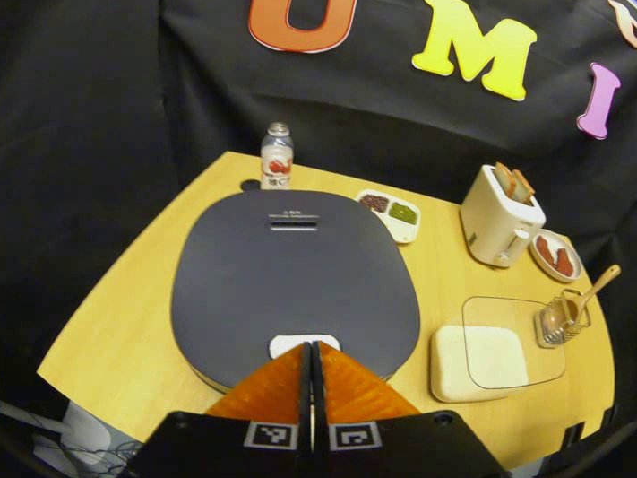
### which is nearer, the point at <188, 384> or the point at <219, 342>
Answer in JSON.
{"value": "point at <219, 342>"}

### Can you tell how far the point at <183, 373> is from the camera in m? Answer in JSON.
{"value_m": 0.315}

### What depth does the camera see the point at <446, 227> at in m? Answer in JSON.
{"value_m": 0.607}

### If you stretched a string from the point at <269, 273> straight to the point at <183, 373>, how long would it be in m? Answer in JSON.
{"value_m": 0.243}

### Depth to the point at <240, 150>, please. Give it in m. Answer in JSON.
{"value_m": 0.822}

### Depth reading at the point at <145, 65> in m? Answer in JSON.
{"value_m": 0.555}

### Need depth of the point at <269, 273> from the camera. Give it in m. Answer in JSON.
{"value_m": 0.225}

